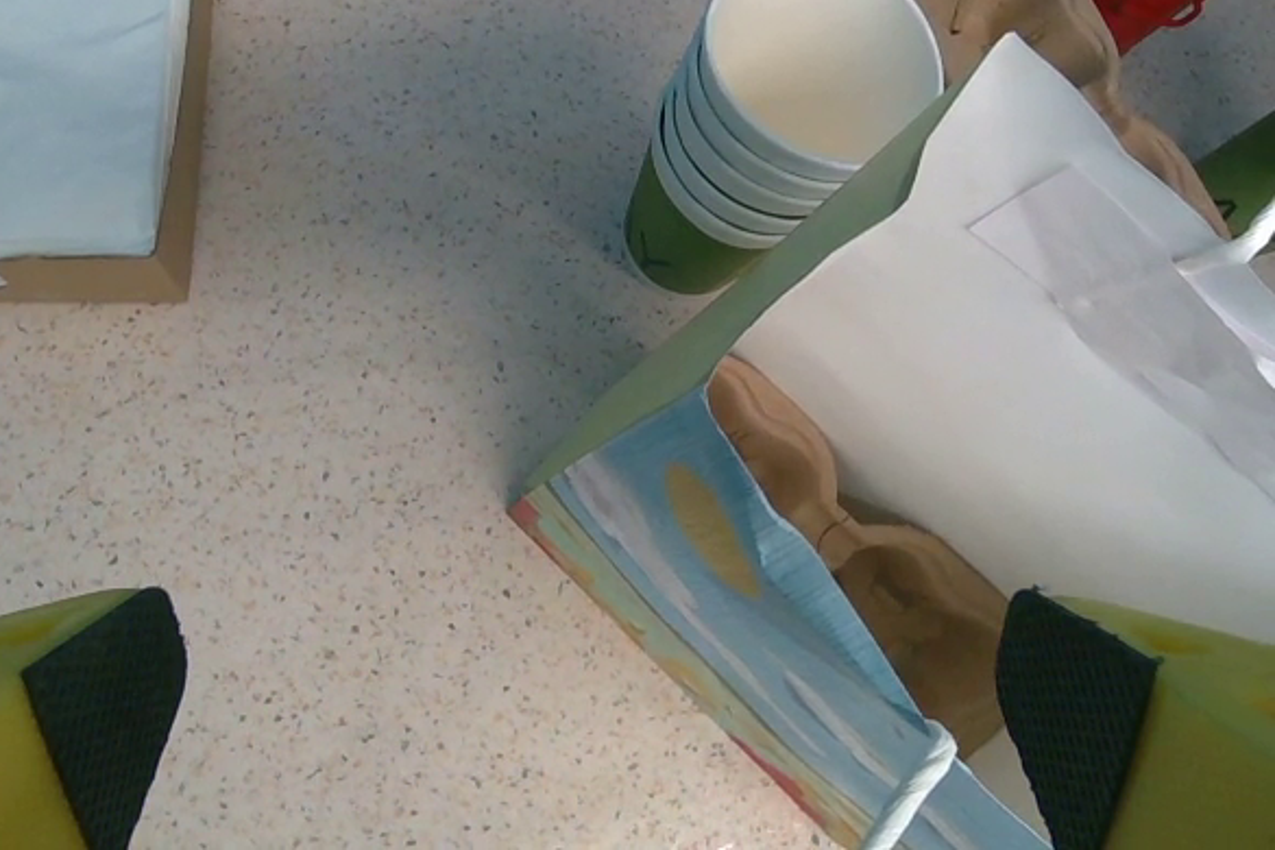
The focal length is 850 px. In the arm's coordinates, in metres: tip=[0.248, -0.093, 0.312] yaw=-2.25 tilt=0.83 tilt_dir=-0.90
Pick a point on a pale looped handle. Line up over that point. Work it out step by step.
Pale looped handle: at (899, 811)
Spot straight below the gripper: (434, 622)
Offset right in the image: about 0.054 m
Offset up in the image: about -0.025 m
Image right, in the arm's axes = (cos(yaw), sin(yaw)) = (cos(-2.25), sin(-2.25)) = (-0.628, -0.778)
Image up, in the arm's axes = (-sin(yaw), cos(yaw)) = (0.778, -0.628)
Move = offset right * image right + offset up * image up = 0.054 * (-0.628, -0.778) + (-0.025) * (0.778, -0.628) = (-0.053, -0.026) m
Target = tip + move = (0.248, -0.093) + (-0.053, -0.026) = (0.195, -0.119) m
Distance to move = sqrt((-0.053)^2 + (-0.026)^2) = 0.059 m
Lined up already (within 0.02 m)? 0.059 >= 0.02, so no
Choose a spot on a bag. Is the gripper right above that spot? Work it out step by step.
Bag: at (992, 336)
Spot straight below the gripper: (434, 622)
Offset right in the image: about 0.152 m
Offset up in the image: about 0.083 m
Image right, in the arm's axes = (cos(yaw), sin(yaw)) = (cos(-2.25), sin(-2.25)) = (-0.628, -0.778)
Image up, in the arm's axes = (-sin(yaw), cos(yaw)) = (0.778, -0.628)
Move = offset right * image right + offset up * image up = 0.152 * (-0.628, -0.778) + 0.083 * (0.778, -0.628) = (-0.031, -0.170) m
Target = tip + move = (0.248, -0.093) + (-0.031, -0.170) = (0.217, -0.263) m
Distance to move = sqrt((-0.031)^2 + (-0.170)^2) = 0.173 m
Lined up (within 0.02 m)? 0.173 >= 0.02, so no
